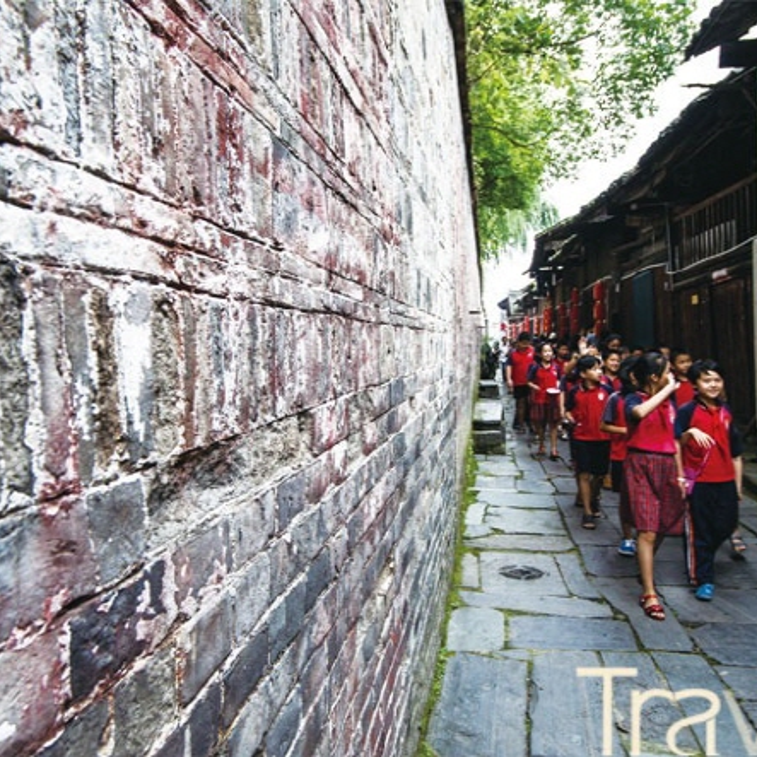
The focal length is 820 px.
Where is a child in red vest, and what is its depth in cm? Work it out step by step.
Location: (653, 469)
Endpoints: (650, 352), (653, 619)
Apparent size = √((653 - 650)² + (619 - 352)²) = 267 px
Real size ≈ 134.6 cm
Depth = focal length · real size / apparent size = 820 · 134.6 / 267 = 413.4 cm
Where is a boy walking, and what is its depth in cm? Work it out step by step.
Location: (708, 474)
Endpoints: (708, 600), (710, 361)
Apparent size = √((710 - 708)² + (600 - 361)²) = 239 px
Real size ≈ 124.0 cm
Depth = focal length · real size / apparent size = 820 · 124.0 / 239 = 425.4 cm
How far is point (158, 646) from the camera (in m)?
1.40
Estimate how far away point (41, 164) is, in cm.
126.8
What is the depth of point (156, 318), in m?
1.40
